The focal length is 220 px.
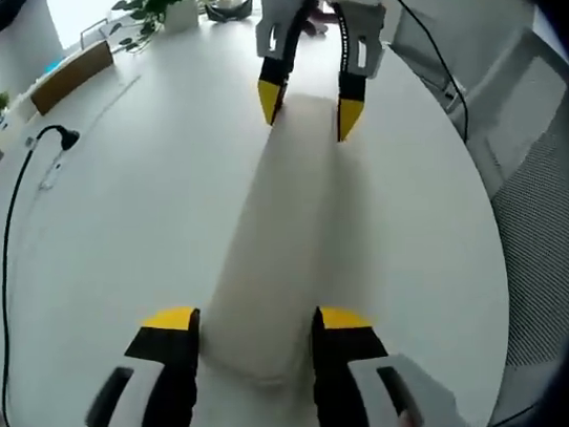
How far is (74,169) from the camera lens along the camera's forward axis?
18.9cm

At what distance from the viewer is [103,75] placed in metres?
0.37

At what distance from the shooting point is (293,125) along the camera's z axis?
181 mm

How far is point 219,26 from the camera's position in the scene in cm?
50.2

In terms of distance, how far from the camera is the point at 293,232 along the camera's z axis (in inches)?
4.76

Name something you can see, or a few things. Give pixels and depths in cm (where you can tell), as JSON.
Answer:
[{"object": "long pale case", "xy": [278, 237], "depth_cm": 11.9}, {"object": "black cable", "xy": [9, 216]}, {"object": "white table", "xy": [126, 227], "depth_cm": 15.5}]

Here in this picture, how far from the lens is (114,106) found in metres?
0.26

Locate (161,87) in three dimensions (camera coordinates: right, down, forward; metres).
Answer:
(-0.195, -0.205, 0.277)

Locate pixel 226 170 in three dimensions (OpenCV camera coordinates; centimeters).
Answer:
(-5.0, -3.7, 18.6)

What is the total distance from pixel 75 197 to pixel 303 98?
278 mm

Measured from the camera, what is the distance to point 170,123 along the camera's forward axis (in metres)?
0.22

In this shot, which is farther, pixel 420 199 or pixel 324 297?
pixel 420 199

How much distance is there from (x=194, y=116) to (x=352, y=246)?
0.713 feet

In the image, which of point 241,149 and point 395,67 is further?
point 395,67

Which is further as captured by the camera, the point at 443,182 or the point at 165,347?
the point at 443,182

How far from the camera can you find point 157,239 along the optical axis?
5.96 inches

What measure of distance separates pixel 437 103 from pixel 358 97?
10.33 inches

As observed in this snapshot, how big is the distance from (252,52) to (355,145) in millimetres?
298
